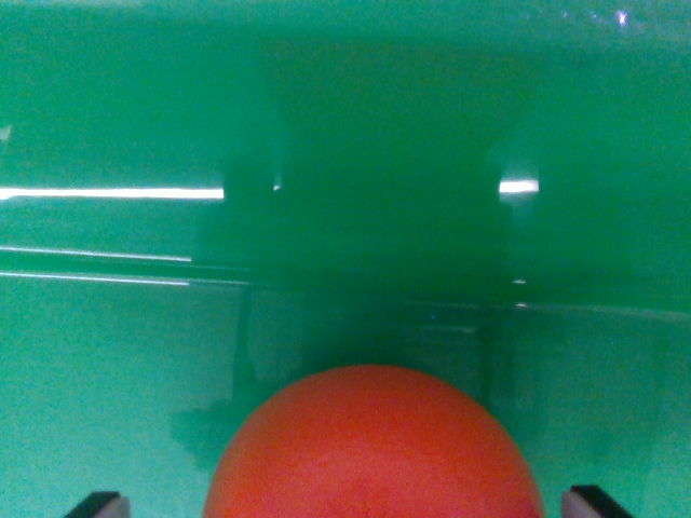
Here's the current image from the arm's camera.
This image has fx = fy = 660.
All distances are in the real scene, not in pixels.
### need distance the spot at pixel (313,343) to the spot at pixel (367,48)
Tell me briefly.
Straight line: 84 mm.

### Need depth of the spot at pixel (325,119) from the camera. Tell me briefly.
I'd say 185 mm.

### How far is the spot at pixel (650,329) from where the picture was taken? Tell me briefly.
That's 181 mm.

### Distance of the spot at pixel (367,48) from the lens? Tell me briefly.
186 mm, roughly.

